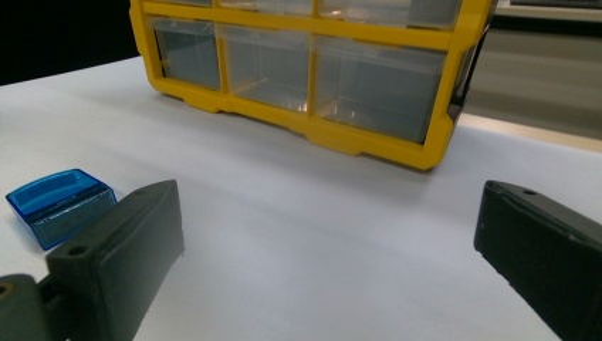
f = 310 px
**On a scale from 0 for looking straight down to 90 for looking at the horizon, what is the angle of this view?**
57°.

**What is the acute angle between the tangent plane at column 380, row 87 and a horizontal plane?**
88°.

